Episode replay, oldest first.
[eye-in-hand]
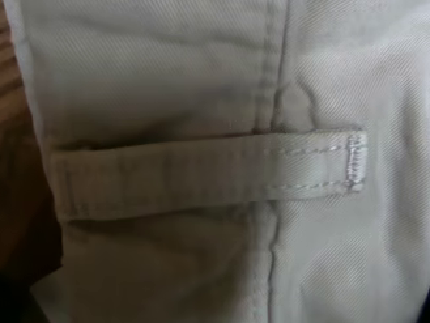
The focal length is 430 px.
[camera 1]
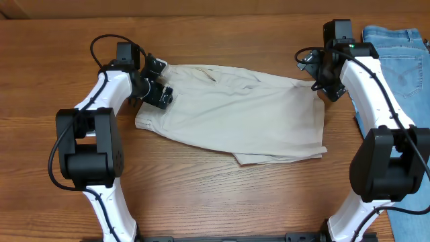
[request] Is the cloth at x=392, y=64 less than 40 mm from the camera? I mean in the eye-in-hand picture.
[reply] No.
